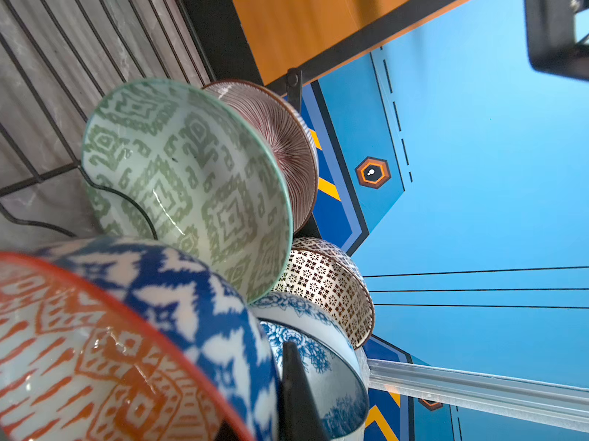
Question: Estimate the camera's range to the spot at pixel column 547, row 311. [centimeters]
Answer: Roughly 39.6 cm from the viewpoint.

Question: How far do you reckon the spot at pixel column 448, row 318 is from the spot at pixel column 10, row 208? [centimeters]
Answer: 56.6 cm

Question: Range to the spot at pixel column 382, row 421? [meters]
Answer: The depth is 0.543 m.

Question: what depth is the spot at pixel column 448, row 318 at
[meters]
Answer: About 0.465 m.

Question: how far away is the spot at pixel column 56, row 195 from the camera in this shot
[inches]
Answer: Roughly 5.1 in from the viewpoint.

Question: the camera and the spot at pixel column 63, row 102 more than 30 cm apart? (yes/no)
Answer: No.

